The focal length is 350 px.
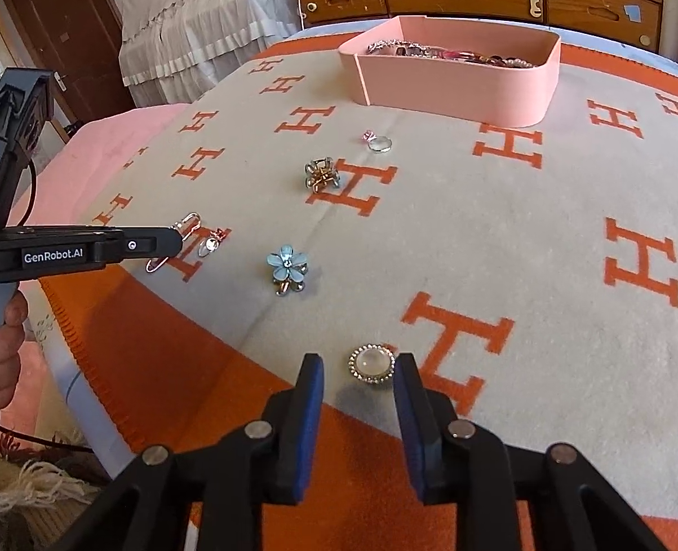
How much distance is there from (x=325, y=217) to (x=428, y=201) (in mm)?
59

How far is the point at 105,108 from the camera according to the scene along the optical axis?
234.4 cm

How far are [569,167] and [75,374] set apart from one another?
1.155 feet

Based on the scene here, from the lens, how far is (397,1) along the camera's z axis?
0.811m

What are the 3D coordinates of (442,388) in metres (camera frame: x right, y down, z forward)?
(0.039, 0.044, 0.123)

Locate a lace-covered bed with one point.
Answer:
[221,14]

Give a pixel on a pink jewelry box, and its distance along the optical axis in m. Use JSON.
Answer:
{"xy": [460, 71], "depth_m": 0.190}

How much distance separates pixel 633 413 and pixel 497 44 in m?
0.322

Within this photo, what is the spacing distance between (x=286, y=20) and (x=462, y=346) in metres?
1.397

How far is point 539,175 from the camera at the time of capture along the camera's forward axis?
6.76 inches

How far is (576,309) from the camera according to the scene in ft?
0.402

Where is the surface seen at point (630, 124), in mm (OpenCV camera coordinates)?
(226, -119, 177)

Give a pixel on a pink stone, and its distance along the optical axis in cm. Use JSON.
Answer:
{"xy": [379, 142], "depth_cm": 22.7}

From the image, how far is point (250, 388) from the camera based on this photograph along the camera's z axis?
0.479 feet

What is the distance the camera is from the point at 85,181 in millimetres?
792

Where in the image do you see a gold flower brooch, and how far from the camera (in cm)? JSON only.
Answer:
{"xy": [320, 174], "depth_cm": 20.3}

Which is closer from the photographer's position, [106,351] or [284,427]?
[284,427]

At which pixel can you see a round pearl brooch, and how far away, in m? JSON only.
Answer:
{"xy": [371, 363], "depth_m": 0.137}

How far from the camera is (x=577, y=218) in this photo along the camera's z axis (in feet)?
0.485

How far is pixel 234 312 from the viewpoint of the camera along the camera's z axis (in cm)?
17.5

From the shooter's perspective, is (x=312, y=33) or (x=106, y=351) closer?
(x=106, y=351)

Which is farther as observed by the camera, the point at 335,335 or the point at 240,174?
the point at 240,174

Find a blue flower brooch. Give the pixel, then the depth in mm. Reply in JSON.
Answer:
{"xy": [287, 268], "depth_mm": 166}
